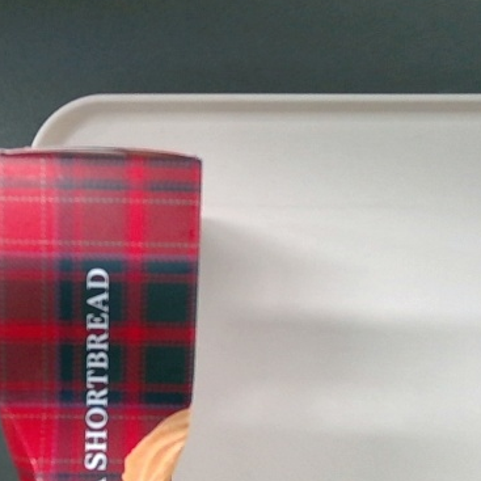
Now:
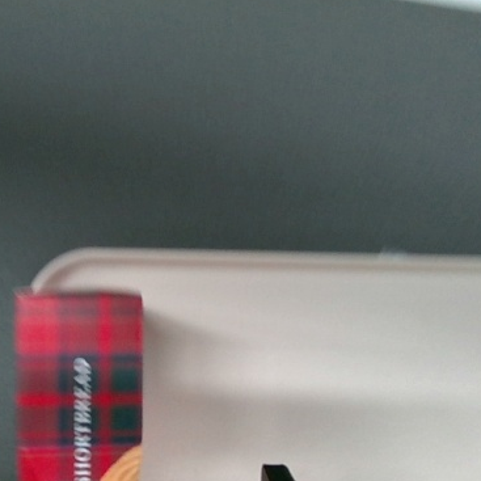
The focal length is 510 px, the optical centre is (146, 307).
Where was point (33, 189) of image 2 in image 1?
[31, 30]
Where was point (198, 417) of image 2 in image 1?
[222, 285]
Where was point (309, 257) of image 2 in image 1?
[351, 101]
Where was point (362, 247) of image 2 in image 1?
[414, 89]
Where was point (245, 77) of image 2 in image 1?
out of view
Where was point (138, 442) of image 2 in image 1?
moved
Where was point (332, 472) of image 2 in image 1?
[368, 344]
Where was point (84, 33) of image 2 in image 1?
out of view
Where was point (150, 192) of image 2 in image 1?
[165, 29]
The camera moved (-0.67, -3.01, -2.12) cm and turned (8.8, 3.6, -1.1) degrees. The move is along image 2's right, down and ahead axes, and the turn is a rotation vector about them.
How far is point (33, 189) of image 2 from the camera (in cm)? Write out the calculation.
In image 1: (31, 30)
Lens distortion: small
Corrected for the turn = (31, 30) rotated by (-8.8, -3.6, 1.1) degrees = (10, 119)
Parallax in y = 119 - 189 = -70 px
Pixels from centre = 119 - 307 = -188 px
Depth = (focal length * move down - pixels from centre * move ahead) / parallax = (510 * (-3.01) - (-188) * (-2.12)) / (-70) = (-1535.1 - 398.56) / (-70) = -1933.66 / (-70) = 27.6 cm
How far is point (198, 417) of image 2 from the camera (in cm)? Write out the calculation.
In image 1: (222, 285)
Lens distortion: small
Corrected for the turn = (222, 285) rotated by (-8.8, -3.6, 1.1) degrees = (189, 365)
Parallax in y = 365 - 417 = -52 px
Pixels from centre = 365 - 307 = 58 px
Depth = (focal length * move down - pixels from centre * move ahead) / parallax = (510 * (-3.01) - 58 * (-2.12)) / (-52) = (-1535.1 - (-122.96)) / (-52) = -1412.14 / (-52) = 27.2 cm
